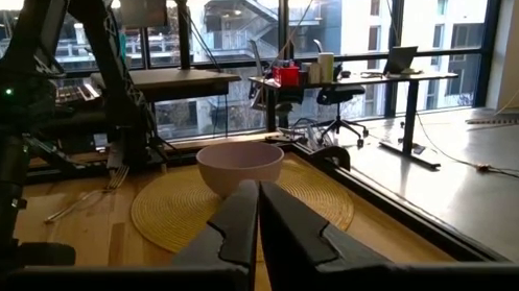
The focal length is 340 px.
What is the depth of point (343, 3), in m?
3.671
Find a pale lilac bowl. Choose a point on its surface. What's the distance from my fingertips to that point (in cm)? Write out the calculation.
Where the fingertips would meet: at (261, 193), depth ≈ 10.9 cm
Pale lilac bowl: at (226, 155), depth ≈ 63.3 cm
Forward = object depth − fingertip depth = 63.3 − 10.9 = 52.4 cm
Right of the fingertips ≈ -1.5 cm
Down from the fingertips ≈ 1.9 cm
Total distance = √(forward² + right² + down²) = √(52.4² + (-1.5)² + 1.9²) = 52.5 cm
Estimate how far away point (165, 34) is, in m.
3.070
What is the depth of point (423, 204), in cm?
221.1
